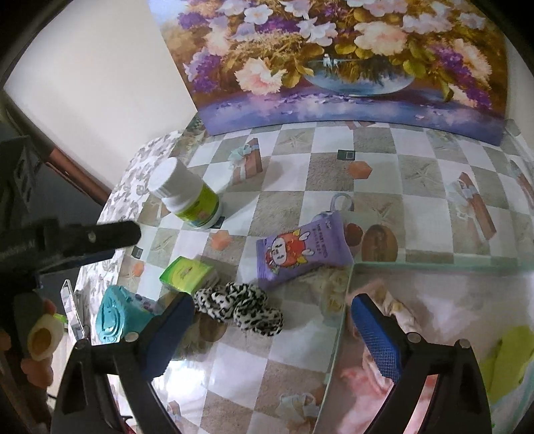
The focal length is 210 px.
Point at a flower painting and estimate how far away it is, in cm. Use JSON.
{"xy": [258, 75], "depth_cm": 25.9}
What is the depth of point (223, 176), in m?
0.319
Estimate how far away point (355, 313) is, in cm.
10.3
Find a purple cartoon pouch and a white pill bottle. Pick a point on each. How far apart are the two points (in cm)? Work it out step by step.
Purple cartoon pouch: at (288, 255), depth ~ 19.9 cm
White pill bottle: at (182, 190), depth ~ 21.6 cm
Difference in the image plane ~ 13.7 cm
Depth difference = 21.6 - 19.9 = 1.7 cm
Straight-line distance = sqrt(difference in the image plane**2 + depth difference**2) = sqrt(13.7**2 + 1.7**2) = 13.8 cm
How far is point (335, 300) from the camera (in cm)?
18.6
